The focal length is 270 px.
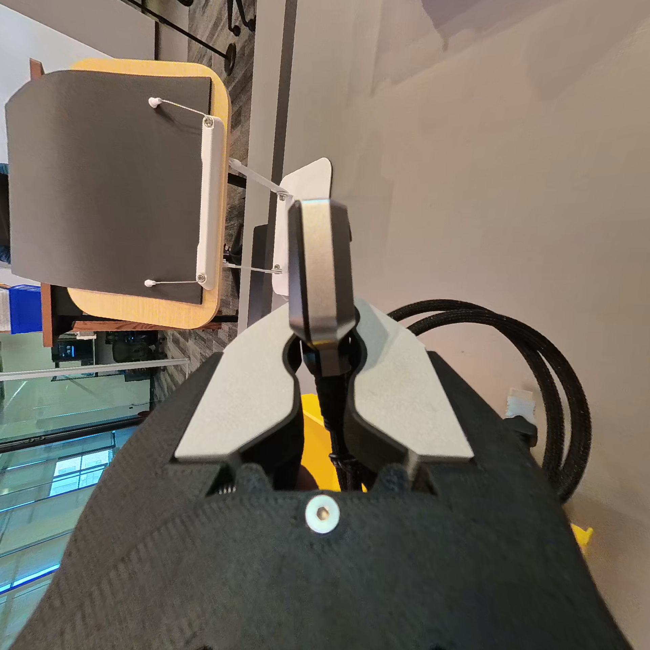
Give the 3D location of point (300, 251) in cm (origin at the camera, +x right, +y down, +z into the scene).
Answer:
(-0.7, -2.0, 7.5)

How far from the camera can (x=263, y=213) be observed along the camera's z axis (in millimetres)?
608

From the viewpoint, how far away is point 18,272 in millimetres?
473

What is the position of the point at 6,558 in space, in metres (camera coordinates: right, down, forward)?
(-5.064, 3.711, 4.342)

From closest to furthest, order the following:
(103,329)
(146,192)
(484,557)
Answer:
(484,557) < (146,192) < (103,329)

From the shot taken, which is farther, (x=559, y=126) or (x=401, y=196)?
(x=401, y=196)

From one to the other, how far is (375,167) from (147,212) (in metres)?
0.315

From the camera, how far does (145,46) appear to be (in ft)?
12.525

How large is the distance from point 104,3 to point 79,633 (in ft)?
19.934

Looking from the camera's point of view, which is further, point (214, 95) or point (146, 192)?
point (146, 192)

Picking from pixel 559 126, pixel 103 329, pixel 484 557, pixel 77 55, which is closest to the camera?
pixel 484 557

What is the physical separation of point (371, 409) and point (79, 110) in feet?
1.804

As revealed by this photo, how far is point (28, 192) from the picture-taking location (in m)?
0.428

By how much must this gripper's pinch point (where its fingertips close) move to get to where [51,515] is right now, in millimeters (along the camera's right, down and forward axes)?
(-4684, 3273, 4529)

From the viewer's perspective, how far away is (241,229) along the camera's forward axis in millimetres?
2219

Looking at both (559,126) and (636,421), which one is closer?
(636,421)

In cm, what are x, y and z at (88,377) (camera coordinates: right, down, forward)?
(-426.2, 95.4, 490.8)

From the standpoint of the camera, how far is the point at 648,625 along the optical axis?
0.593ft

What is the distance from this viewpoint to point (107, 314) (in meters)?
0.409

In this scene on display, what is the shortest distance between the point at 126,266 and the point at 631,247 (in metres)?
0.534

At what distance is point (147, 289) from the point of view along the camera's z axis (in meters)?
0.392

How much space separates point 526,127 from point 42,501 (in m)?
7.368

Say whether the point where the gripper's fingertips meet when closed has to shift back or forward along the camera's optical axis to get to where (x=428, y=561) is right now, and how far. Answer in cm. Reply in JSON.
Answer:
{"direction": "back", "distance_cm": 9.9}

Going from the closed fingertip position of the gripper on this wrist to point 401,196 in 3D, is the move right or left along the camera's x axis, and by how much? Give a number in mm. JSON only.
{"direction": "right", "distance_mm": 91}

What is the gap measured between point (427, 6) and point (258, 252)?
0.464 m

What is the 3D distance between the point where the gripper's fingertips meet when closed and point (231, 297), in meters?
2.696

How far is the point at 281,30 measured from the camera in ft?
1.760
